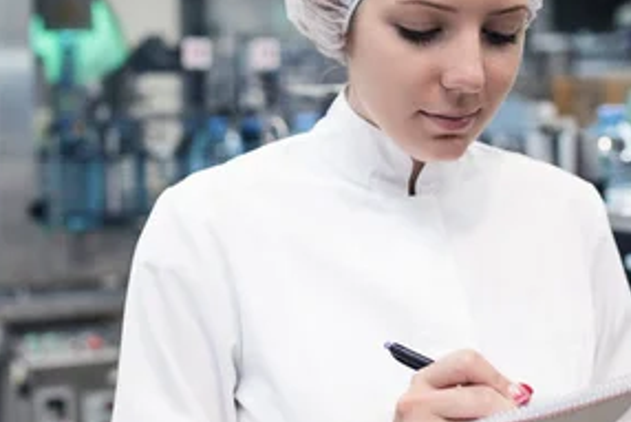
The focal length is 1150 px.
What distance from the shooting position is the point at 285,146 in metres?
1.08

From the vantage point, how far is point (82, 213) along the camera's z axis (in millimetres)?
3059

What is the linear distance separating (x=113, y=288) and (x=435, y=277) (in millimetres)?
2209

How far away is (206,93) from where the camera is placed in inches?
126

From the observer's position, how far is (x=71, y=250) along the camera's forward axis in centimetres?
307

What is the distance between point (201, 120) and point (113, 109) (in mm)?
251

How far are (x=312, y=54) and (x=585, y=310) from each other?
7.16ft

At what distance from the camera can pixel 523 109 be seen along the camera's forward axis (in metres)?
2.38

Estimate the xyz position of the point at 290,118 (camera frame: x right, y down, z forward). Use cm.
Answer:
(-6, -21, 265)

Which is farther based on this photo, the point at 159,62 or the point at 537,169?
the point at 159,62

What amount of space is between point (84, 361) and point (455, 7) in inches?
80.8

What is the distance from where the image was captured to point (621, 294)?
1.14 meters

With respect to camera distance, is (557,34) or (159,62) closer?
(159,62)

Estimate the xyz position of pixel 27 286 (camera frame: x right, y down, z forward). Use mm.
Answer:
(-763, 199, 3022)

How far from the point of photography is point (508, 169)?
3.73ft

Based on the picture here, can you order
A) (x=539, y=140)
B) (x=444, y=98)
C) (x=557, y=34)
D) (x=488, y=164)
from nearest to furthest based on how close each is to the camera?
(x=444, y=98) < (x=488, y=164) < (x=539, y=140) < (x=557, y=34)

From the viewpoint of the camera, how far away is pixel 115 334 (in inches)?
117

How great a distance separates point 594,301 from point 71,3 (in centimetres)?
220

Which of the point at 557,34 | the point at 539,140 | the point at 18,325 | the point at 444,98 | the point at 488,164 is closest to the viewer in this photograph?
the point at 444,98

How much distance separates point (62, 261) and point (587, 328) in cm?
218

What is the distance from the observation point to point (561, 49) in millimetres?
6375

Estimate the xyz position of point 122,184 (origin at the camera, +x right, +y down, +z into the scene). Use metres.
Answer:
(-0.52, -0.07, 3.09)

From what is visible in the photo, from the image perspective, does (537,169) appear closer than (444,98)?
No
